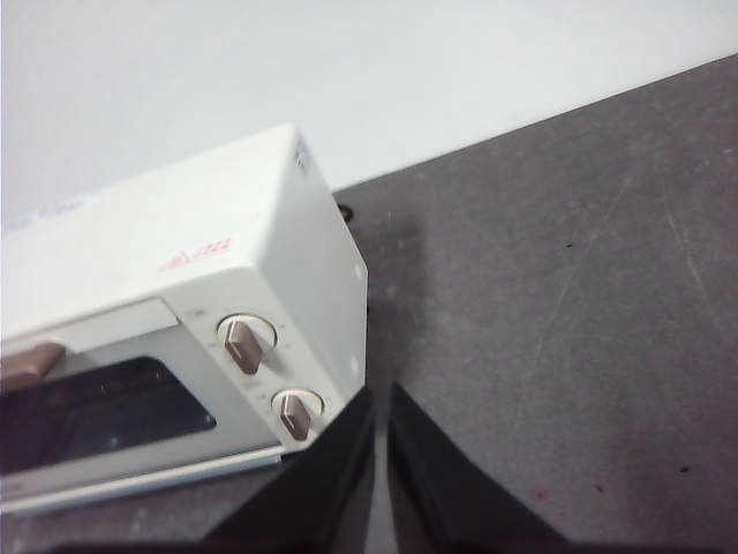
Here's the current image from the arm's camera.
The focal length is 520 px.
[request] How far in the gripper's pointing direction does the oven at x=173, y=335 lie beyond the fingertips? Measure in cm. Round it.
[reply] About 18 centimetres
[request] Is the oven at x=173, y=335 located on the left relative to the gripper in this image? (Y/N)
[reply] Y
